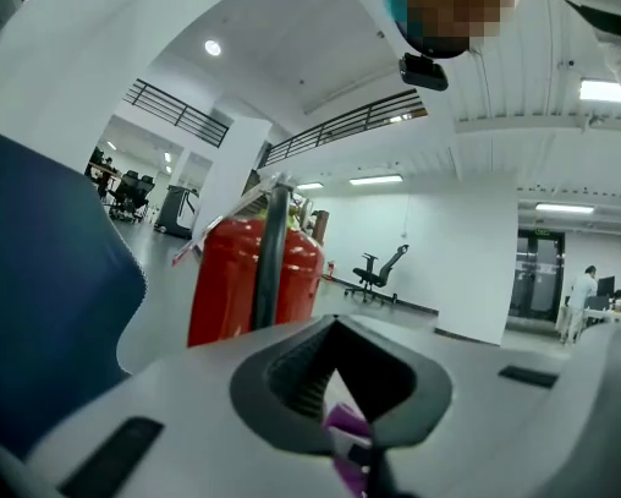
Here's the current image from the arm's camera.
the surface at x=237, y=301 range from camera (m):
0.14
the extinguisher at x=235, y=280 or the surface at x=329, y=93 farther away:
surface at x=329, y=93
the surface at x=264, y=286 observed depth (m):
0.11
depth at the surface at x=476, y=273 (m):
2.00
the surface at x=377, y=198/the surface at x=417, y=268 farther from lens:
surface at x=377, y=198
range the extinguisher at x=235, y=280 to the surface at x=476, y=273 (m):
3.02
